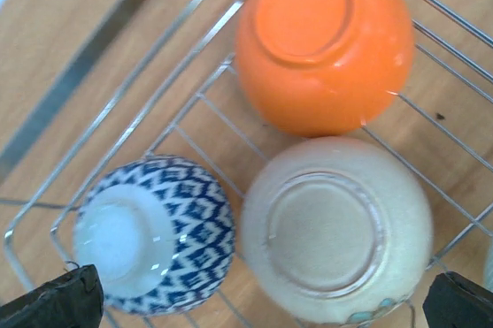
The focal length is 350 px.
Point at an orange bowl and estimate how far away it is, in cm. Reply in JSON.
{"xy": [324, 42], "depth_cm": 18.5}
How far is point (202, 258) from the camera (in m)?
0.22
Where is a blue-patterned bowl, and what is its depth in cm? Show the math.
Location: (153, 232)
Opposite edges: (73, 235), (234, 235)
Size in pixels = 234 - 73 = 161 px
Physical size ≈ 10.2 cm
Depth = focal length · physical size / size in pixels = 350 · 10.2 / 161 = 22.2 cm
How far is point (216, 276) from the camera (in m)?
0.23
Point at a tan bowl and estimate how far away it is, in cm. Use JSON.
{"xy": [335, 228], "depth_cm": 16.5}
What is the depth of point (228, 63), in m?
0.28
